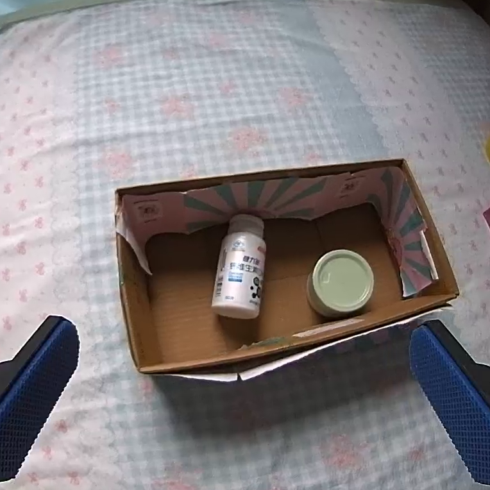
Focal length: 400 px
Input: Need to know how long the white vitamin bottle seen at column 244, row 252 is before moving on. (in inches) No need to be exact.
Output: It's about 4 inches long.
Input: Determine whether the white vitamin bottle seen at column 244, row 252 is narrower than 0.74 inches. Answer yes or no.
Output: No.
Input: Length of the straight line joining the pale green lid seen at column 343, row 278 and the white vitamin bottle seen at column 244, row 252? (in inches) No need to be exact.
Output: Around 4 inches.
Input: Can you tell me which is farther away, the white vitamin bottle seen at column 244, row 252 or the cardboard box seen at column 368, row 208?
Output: That would be the cardboard box.
